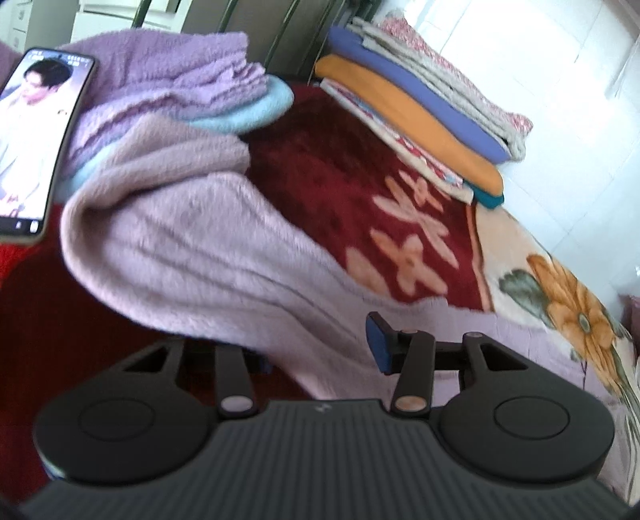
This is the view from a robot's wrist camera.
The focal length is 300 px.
- farthest of pixel column 72, row 206 and pixel column 299, row 29: Pixel column 299, row 29
- farthest of pixel column 293, row 297 and pixel column 174, row 366: Pixel column 293, row 297
- farthest of pixel column 436, row 96 and pixel column 104, row 176: Pixel column 436, row 96
- pixel column 391, row 356 distance from viewpoint: 4.0 inches
- distance pixel column 436, row 96 to pixel column 72, row 206: 23.7 inches
